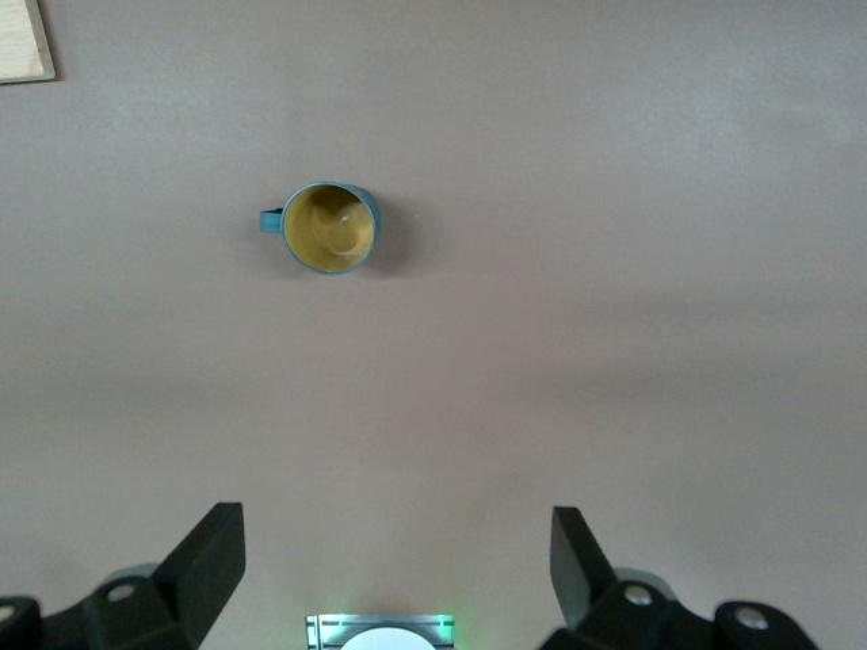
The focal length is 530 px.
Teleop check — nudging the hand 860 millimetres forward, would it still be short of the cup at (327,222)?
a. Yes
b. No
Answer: b
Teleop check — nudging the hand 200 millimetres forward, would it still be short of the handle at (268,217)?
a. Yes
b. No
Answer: a
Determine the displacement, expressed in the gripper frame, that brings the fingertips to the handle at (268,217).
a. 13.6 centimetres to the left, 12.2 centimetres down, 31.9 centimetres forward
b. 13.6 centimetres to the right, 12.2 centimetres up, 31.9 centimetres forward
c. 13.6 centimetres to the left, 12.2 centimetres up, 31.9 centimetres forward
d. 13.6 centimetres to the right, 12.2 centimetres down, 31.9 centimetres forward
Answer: c
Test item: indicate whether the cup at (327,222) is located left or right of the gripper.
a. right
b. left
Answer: b
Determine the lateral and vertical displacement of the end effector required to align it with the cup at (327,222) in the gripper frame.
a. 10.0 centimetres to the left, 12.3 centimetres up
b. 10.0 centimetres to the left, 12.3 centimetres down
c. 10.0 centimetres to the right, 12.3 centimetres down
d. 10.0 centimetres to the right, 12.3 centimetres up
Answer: a
